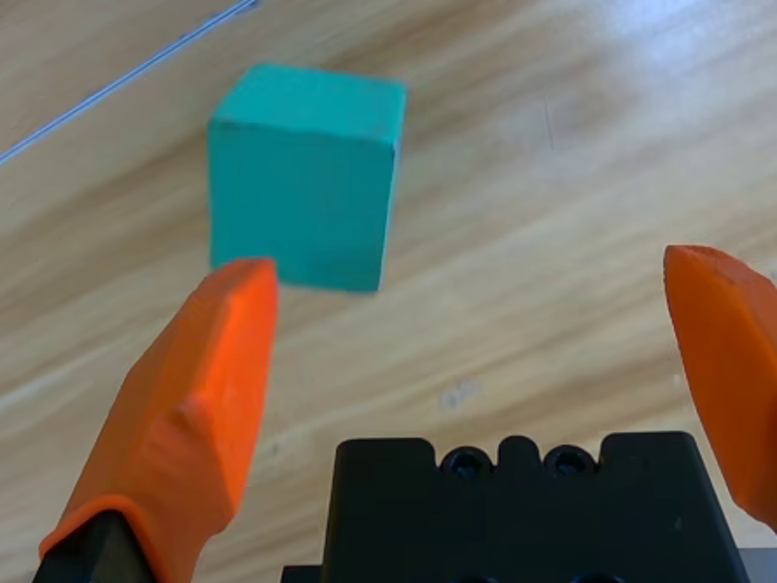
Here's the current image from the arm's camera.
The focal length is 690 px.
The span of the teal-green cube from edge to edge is 3.9 cm.
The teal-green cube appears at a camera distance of 14.3 cm.
